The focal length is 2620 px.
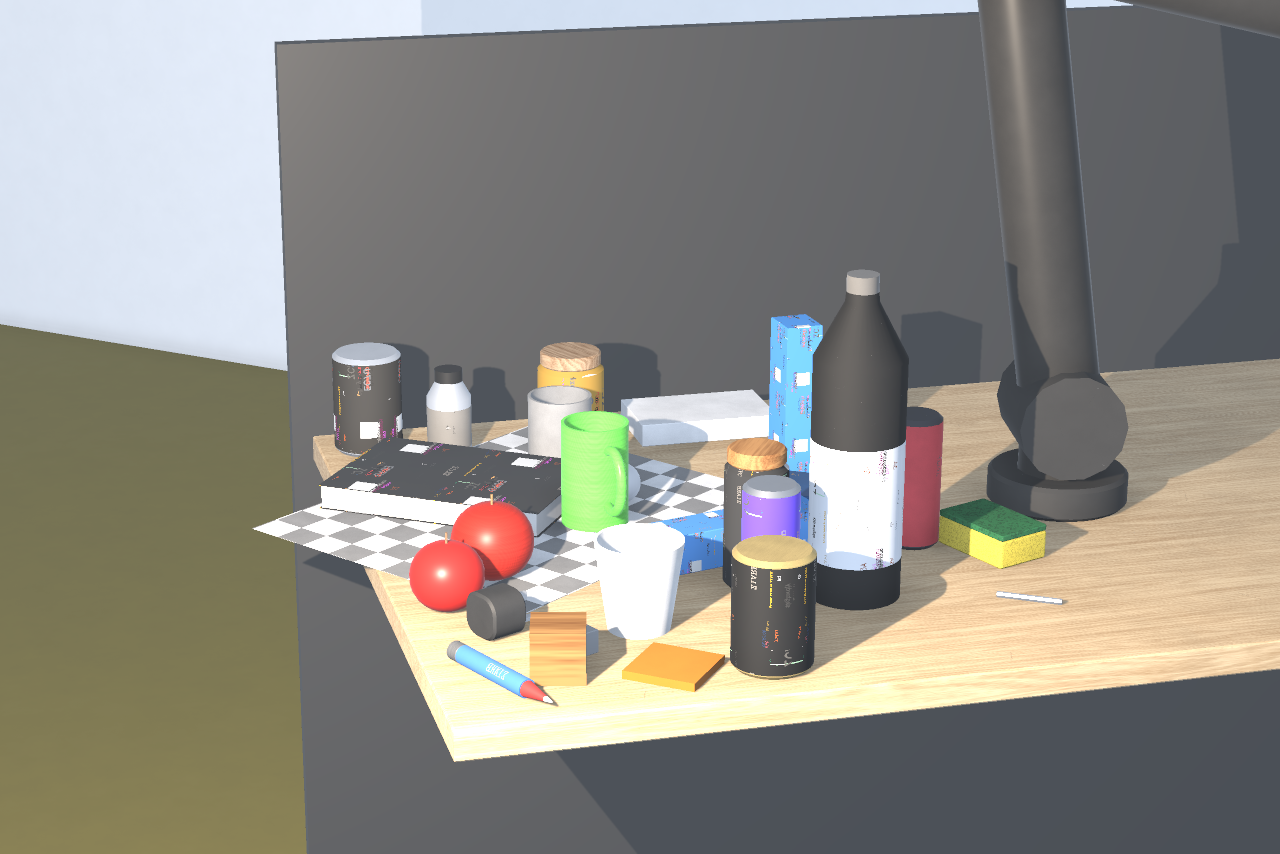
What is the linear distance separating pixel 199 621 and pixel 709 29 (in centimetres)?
181.3

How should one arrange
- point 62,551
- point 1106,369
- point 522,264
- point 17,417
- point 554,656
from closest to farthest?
point 554,656 → point 522,264 → point 1106,369 → point 62,551 → point 17,417

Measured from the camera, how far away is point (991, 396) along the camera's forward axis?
120.08 inches

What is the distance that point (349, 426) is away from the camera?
9.264ft

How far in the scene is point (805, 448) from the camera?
8.952 feet

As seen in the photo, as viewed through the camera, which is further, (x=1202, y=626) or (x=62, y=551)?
(x=62, y=551)

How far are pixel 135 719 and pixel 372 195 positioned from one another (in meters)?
1.387

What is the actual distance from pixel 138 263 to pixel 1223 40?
10.653ft

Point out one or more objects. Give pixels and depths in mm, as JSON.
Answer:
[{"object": "sponge", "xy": [992, 533], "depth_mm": 2529}, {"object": "cup", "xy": [639, 577], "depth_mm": 2336}]

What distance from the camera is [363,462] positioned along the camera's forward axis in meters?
2.741

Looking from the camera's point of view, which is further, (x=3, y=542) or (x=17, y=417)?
(x=17, y=417)

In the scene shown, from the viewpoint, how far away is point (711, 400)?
116.14 inches

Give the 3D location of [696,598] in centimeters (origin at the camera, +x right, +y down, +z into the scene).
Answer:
(5.3, 16.1, 245.8)

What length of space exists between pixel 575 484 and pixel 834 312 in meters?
0.631

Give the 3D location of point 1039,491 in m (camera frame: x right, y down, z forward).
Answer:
(0.404, 0.065, 2.649)

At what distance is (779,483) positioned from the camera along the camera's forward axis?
236.5cm

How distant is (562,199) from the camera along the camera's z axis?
9.843 ft

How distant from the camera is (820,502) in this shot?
7.930ft
